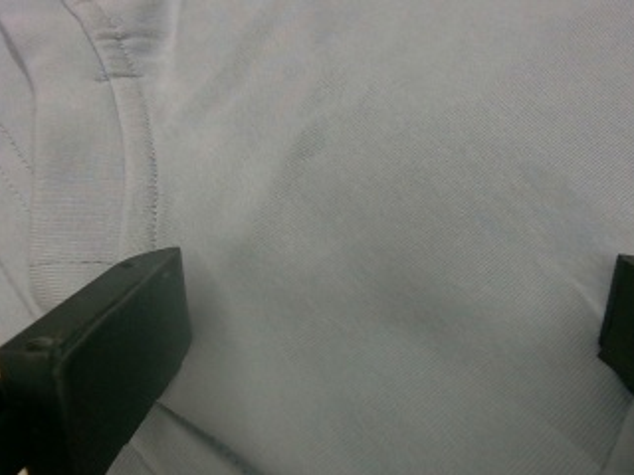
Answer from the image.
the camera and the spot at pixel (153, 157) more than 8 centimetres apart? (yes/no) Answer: Yes
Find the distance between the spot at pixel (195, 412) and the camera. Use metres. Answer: 0.104 metres
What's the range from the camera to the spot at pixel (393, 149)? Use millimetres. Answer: 120 millimetres
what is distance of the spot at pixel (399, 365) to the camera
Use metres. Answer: 0.097 metres
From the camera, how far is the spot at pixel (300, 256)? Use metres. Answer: 0.112 metres
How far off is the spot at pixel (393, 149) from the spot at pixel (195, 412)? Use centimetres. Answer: 8.5 centimetres
